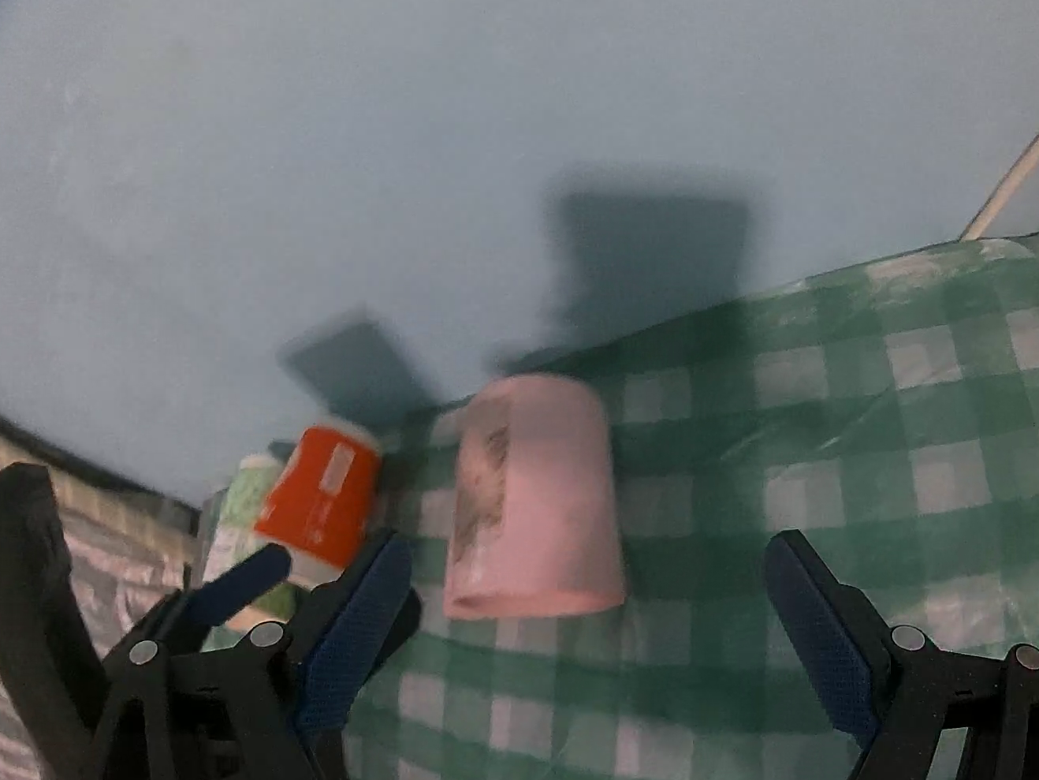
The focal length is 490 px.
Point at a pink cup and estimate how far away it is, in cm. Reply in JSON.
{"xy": [534, 544], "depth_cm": 17.2}
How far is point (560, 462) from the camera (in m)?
0.191
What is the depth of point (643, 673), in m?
0.194
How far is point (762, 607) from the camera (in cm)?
18.5
